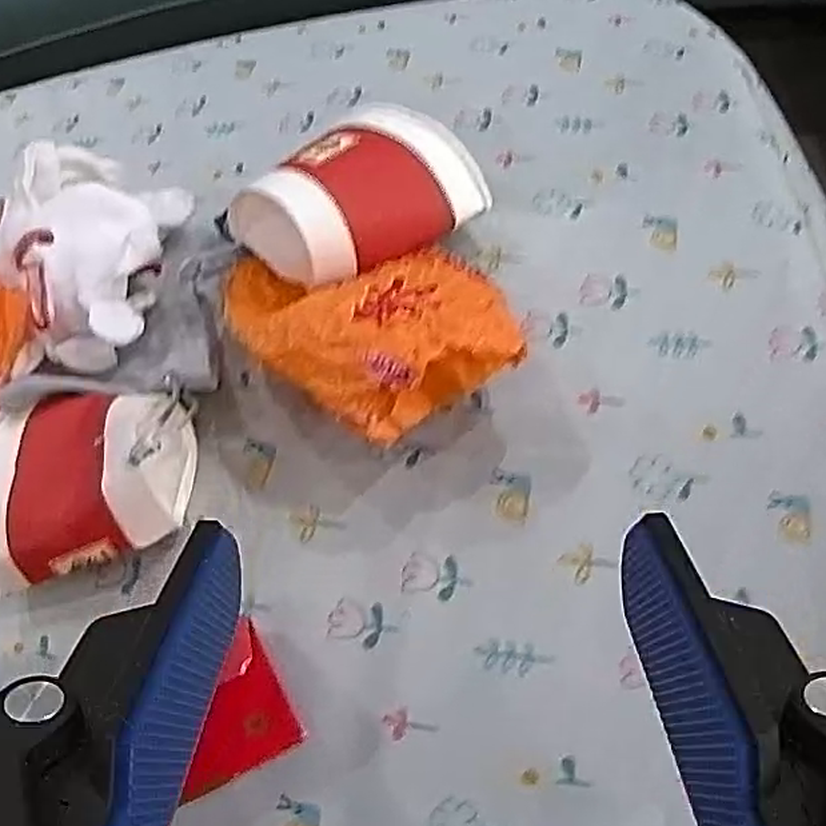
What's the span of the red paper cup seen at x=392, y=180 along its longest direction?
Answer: 9.6 cm
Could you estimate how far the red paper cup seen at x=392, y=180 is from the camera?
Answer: 32.4 cm
